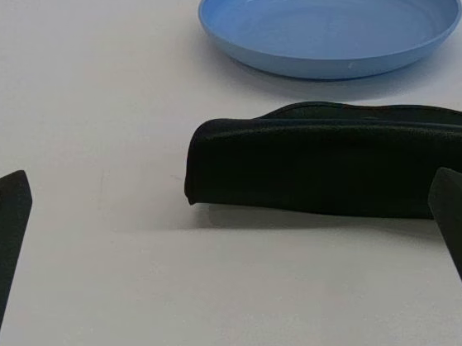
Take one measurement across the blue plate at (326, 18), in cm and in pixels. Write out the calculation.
Actual size ≈ 19.4 cm
Opposite edges: (204, 27), (461, 12)
Apparent size = √((461 − 204)² + (27 − 12)²) = 257 px
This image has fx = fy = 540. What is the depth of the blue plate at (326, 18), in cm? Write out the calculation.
Depth = focal length × actual size ÷ apparent size = 540 × 19.4 ÷ 257 = 40.8 cm
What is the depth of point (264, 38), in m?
0.43
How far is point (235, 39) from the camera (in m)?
0.43
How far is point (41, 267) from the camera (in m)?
0.27
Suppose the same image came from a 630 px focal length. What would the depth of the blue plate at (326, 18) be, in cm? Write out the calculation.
Depth = focal length × actual size ÷ apparent size = 630 × 19.4 ÷ 257 = 47.6 cm
